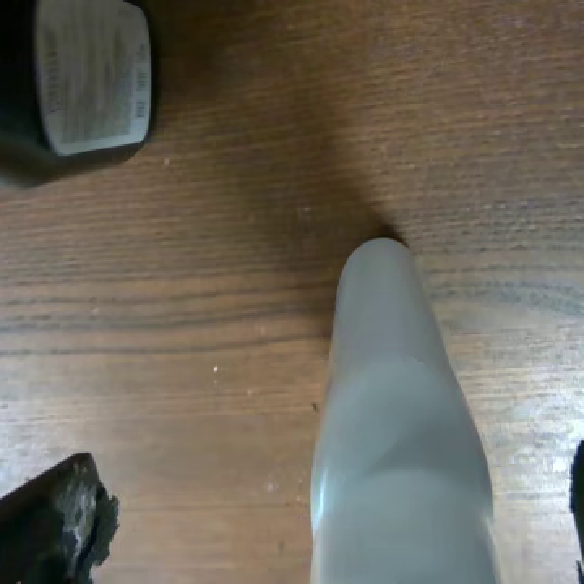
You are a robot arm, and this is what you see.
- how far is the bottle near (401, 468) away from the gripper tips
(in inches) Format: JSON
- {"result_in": 0.6}
